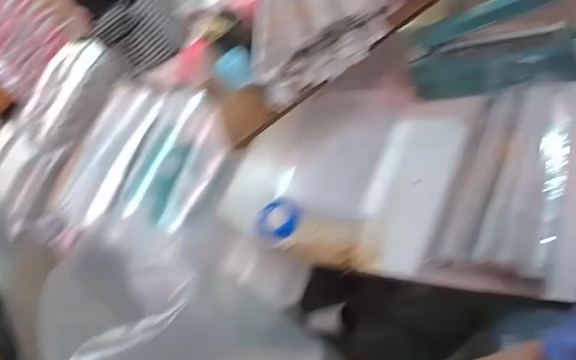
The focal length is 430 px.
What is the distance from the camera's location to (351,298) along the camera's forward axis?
3.333 feet

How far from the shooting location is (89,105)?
1.689m

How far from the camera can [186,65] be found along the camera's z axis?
1.278 metres

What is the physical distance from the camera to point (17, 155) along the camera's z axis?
189.8cm

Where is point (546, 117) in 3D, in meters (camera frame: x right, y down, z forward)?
(0.368, -0.078, 0.523)

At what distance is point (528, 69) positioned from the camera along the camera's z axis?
56.6cm

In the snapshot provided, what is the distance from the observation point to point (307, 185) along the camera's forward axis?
2.469ft

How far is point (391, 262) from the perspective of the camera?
0.609 metres

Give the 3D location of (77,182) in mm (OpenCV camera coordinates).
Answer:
(-753, 30, 1399)

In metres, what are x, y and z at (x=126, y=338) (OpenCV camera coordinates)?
(-0.212, 0.215, 0.510)

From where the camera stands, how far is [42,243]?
153.8cm

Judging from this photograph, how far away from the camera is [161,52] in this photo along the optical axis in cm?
131.4
